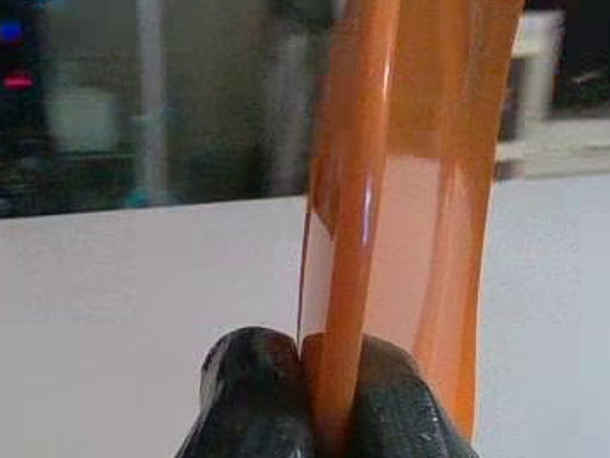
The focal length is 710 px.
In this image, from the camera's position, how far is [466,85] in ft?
0.589

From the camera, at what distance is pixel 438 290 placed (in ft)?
0.615

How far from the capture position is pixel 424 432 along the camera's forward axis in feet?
0.215

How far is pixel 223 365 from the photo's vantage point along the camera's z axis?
0.078 metres

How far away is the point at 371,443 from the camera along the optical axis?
6.5 centimetres

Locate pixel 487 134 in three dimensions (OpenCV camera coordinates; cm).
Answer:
(4.7, -2.4, 18.9)

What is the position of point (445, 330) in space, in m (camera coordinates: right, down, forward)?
(0.037, 0.027, 0.189)

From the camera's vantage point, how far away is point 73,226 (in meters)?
0.823

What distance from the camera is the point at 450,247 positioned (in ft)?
0.620

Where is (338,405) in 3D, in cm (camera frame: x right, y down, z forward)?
(0.3, 1.8, 7.1)

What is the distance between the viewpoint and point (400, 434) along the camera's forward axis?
0.214ft

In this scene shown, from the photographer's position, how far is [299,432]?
65mm
